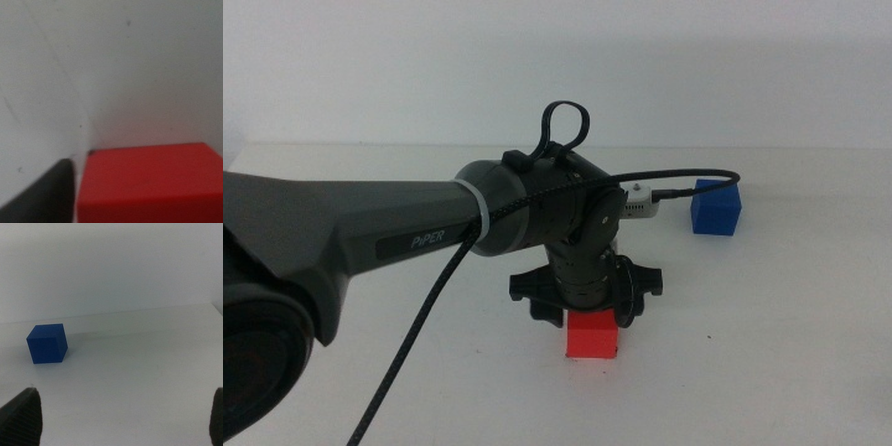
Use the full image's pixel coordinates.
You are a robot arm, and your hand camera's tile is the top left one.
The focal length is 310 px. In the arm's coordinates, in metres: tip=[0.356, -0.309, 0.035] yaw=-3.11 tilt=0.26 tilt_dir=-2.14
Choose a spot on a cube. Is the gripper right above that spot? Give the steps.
Cube: at (168, 186)
Going straight down, the gripper lands at: (153, 180)
Error right in the picture ≈ 0.001 m
Error up in the picture ≈ 0.007 m
Picture right, in the arm's axes = (cos(yaw), sin(yaw)) = (cos(-3.11), sin(-3.11)) = (-1.000, -0.032)
Picture up, in the arm's axes = (-sin(yaw), cos(yaw)) = (0.032, -1.000)
Move = error right × picture right + error up × picture up = 0.001 × (-1.000, -0.032) + 0.007 × (0.032, -1.000) = (-0.001, -0.007) m
New position = tip + move = (0.356, -0.309) + (-0.001, -0.007) = (0.355, -0.316) m
Length of the move = √((-0.001)² + (-0.007)²) = 0.007 m
Lined up (within 0.02 m)? 0.007 < 0.02, so yes
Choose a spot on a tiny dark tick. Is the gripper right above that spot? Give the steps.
Tiny dark tick: at (80, 126)
Going straight down, the gripper lands at: (153, 180)
Error right in the picture ≈ -0.027 m
Error up in the picture ≈ 0.019 m
Picture right, in the arm's axes = (cos(yaw), sin(yaw)) = (cos(-3.11), sin(-3.11)) = (-1.000, -0.032)
Picture up, in the arm's axes = (-sin(yaw), cos(yaw)) = (0.032, -1.000)
Move = error right × picture right + error up × picture up = -0.027 × (-1.000, -0.032) + 0.019 × (0.032, -1.000) = (0.028, -0.018) m
New position = tip + move = (0.356, -0.309) + (0.028, -0.018) = (0.384, -0.327) m
Length of the move = √(0.028² + (-0.018)²) = 0.033 m
Lined up (within 0.02 m)? 0.033 ≥ 0.02, so no
